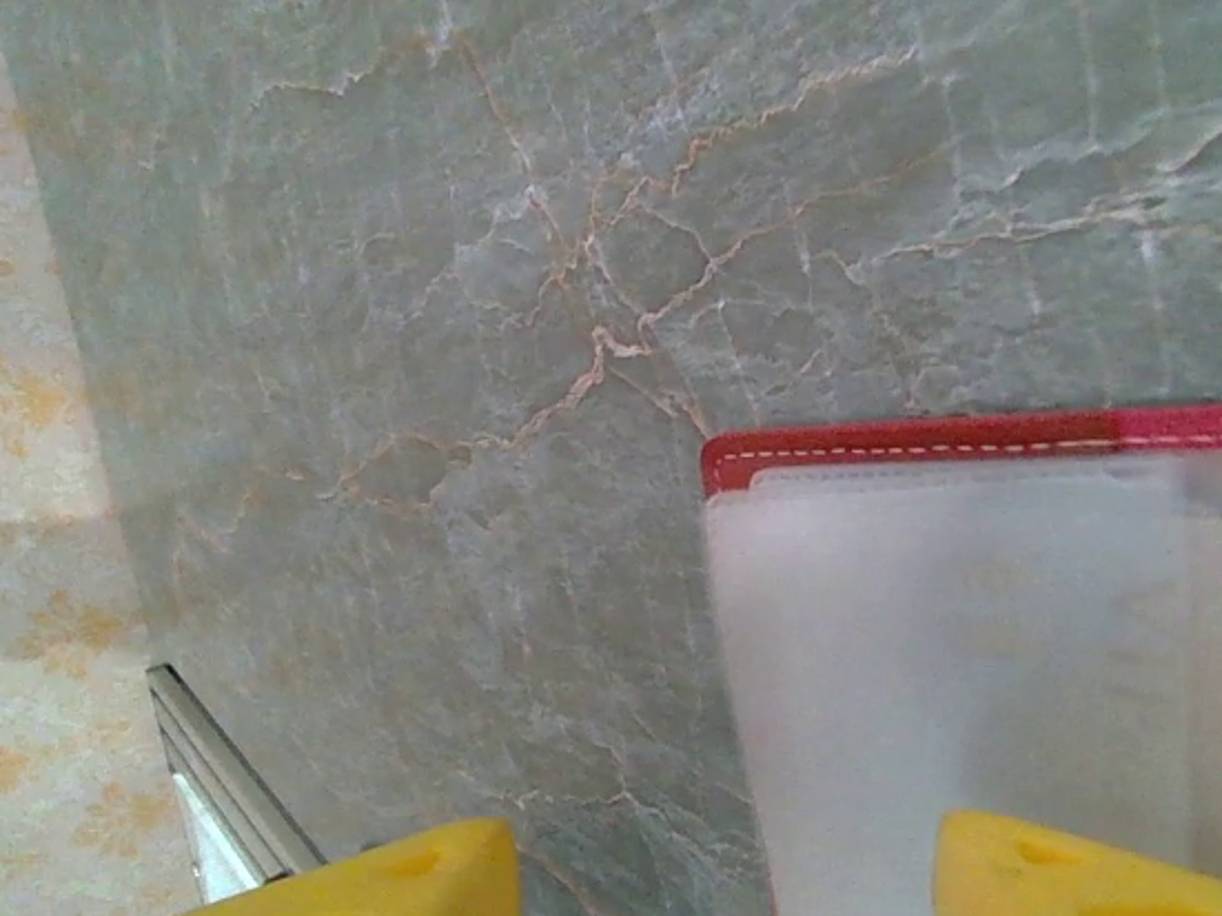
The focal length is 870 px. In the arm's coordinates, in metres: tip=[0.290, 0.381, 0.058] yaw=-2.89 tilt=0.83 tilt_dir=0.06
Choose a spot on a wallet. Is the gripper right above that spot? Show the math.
Wallet: at (1116, 626)
Where the gripper would land: (901, 738)
Offset right in the picture ≈ 0.025 m
Offset up in the picture ≈ 0.024 m
Picture right, in the arm's axes = (cos(yaw), sin(yaw)) = (cos(-2.89), sin(-2.89)) = (-0.969, -0.249)
Picture up, in the arm's axes = (-sin(yaw), cos(yaw)) = (0.249, -0.969)
Move = offset right · picture right + offset up · picture up = 0.025 · (-0.969, -0.249) + 0.024 · (0.249, -0.969) = (-0.018, -0.029) m
Goal = tip + move = (0.290, 0.381) + (-0.018, -0.029) = (0.272, 0.352) m
Length of the move = √((-0.018)² + (-0.029)²) = 0.034 m
Lined up (within 0.02 m)? 0.034 ≥ 0.02, so no
